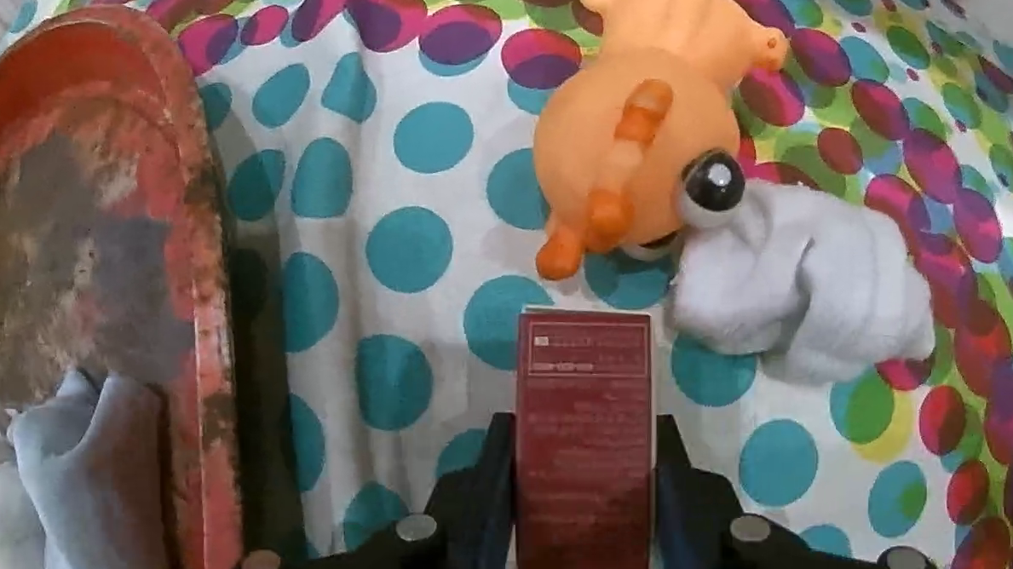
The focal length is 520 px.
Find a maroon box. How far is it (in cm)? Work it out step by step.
Pixel: (583, 378)
Edges: (515, 455), (653, 457)
Apparent size = √((653 − 515)² + (457 − 455)²) = 138 px
Physical size ≈ 2.9 cm
Depth = focal length × physical size / apparent size = 520 × 2.9 / 138 = 10.9 cm
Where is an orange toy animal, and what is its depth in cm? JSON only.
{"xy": [635, 144], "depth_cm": 9.4}
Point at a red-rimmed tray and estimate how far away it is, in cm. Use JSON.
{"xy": [138, 228], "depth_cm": 13.0}
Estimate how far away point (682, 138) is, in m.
0.098
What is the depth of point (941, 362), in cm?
14.4
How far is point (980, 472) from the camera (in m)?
0.135
